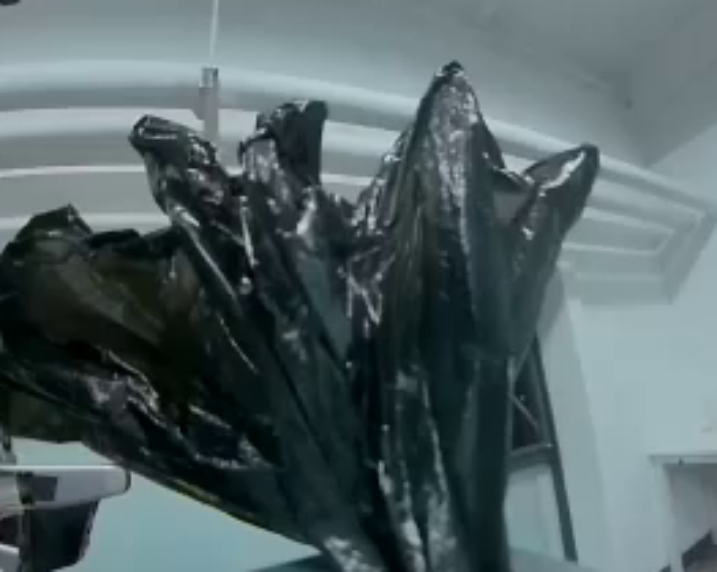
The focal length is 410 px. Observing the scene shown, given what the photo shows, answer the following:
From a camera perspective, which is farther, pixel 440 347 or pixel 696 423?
pixel 696 423

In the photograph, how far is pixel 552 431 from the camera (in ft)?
6.021

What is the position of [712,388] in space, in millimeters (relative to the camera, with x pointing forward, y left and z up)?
(1800, -2065, -568)

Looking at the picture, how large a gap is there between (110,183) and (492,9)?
7.075ft

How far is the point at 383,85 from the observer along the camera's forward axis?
182.3cm

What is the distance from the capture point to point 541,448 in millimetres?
1812

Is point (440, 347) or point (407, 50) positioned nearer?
point (440, 347)

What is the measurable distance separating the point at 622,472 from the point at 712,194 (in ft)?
5.677

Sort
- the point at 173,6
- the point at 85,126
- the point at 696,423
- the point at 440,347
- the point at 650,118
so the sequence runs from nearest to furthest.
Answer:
the point at 440,347 < the point at 85,126 < the point at 173,6 < the point at 696,423 < the point at 650,118

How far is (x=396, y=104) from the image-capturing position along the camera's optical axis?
1.139 m

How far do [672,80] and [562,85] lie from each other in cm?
76.8

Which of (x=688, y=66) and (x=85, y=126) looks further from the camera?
(x=688, y=66)

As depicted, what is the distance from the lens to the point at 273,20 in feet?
5.769

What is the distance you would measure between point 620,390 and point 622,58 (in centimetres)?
233.6

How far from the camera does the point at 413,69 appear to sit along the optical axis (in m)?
1.922

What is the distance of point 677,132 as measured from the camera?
2092 millimetres

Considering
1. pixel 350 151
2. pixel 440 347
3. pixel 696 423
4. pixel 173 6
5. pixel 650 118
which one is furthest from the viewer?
pixel 650 118

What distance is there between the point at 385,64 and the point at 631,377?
203.2 centimetres

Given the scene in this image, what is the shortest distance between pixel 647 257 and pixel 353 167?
2.058 m

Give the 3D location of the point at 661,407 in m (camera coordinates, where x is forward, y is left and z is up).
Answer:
(1.837, -1.685, -0.664)

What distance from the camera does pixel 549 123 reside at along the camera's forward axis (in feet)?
7.029

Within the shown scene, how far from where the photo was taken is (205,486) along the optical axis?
0.098 meters

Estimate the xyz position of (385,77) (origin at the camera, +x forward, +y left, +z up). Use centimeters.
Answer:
(184.9, -10.1, 97.8)
